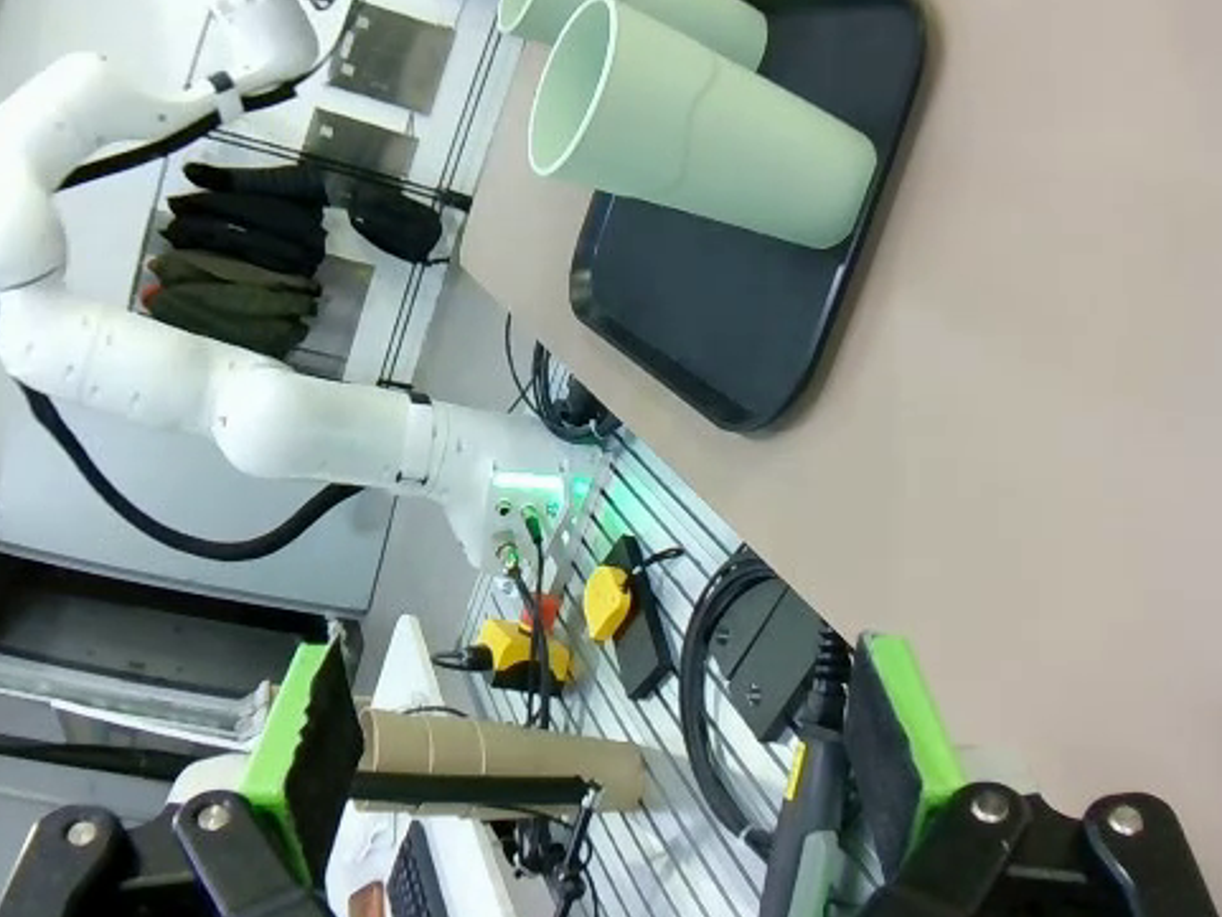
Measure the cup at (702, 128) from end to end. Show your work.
Actual size ≈ 16.9 cm
Edge pixels: (542, 75), (867, 183)
Size in pixels = √((867 − 542)² + (183 − 75)²) = 342 px
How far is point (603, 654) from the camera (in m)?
0.882
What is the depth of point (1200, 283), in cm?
26.6
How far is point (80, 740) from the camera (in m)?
3.219
